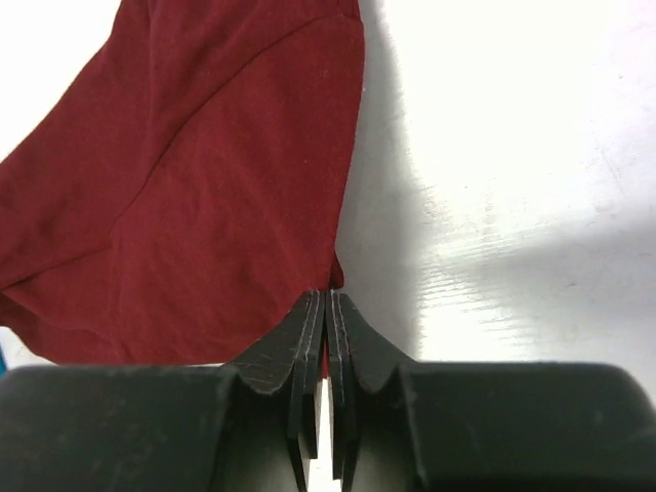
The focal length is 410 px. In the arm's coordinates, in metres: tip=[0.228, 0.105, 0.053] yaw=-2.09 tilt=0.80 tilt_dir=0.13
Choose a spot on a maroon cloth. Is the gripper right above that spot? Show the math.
Maroon cloth: pixel (171, 199)
Where the gripper would land: (379, 258)
Error right in the picture ≈ -0.125 m
Error up in the picture ≈ 0.022 m
Picture right, in the arm's axes = (cos(yaw), sin(yaw)) = (cos(-2.09), sin(-2.09)) = (-0.496, -0.868)
Picture up, in the arm's axes = (-sin(yaw), cos(yaw)) = (0.868, -0.496)
Move = error right * picture right + error up * picture up = -0.125 * (-0.496, -0.868) + 0.022 * (0.868, -0.496) = (0.081, 0.098) m
New position = tip + move = (0.228, 0.105) + (0.081, 0.098) = (0.309, 0.203) m
Length of the move = sqrt(0.081^2 + 0.098^2) = 0.127 m
Lined up (within 0.02 m)? 0.127 >= 0.02, so no
